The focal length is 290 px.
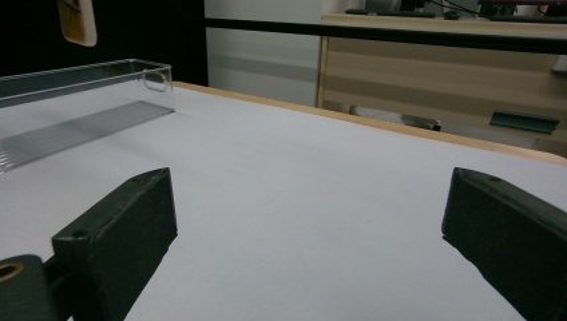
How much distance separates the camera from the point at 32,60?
105.1 cm

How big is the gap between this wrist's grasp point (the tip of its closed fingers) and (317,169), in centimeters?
21.6

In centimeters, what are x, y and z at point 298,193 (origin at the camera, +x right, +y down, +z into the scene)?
(1.6, 3.2, 28.3)

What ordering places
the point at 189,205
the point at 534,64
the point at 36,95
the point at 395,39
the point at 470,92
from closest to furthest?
the point at 189,205 < the point at 36,95 < the point at 395,39 < the point at 534,64 < the point at 470,92

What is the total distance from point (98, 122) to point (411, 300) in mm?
416

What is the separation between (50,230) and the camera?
0.23m

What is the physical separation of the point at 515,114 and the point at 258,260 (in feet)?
4.67

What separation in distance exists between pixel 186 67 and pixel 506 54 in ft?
4.81

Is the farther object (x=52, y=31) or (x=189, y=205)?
(x=52, y=31)

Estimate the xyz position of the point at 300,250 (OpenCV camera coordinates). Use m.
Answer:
(0.013, 0.068, 0.217)

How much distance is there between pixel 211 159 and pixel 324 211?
0.15m

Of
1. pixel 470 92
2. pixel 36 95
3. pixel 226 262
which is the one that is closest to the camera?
pixel 226 262

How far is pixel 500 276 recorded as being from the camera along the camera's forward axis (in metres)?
0.08

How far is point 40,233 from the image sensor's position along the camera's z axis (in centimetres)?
22.6

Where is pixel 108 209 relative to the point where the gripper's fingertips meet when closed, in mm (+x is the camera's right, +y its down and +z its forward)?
(-50, 5, -44)

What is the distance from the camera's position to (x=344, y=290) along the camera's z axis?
18.7 cm

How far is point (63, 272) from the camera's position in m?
0.06

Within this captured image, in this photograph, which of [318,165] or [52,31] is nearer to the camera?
[318,165]

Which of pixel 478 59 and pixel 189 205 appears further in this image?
pixel 478 59

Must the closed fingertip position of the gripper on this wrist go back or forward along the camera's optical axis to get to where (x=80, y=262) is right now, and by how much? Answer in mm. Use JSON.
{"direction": "back", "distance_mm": 55}

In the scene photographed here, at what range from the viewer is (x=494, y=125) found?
1256mm

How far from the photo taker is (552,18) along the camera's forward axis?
3.844 ft

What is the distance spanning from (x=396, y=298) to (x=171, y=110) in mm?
425

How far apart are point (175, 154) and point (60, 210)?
0.420ft

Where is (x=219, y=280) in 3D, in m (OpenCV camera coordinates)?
(-0.042, 0.080, 0.192)

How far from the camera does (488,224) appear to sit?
0.08 meters

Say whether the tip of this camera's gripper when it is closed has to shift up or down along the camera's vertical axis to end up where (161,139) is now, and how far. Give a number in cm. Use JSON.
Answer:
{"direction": "up", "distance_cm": 3.4}
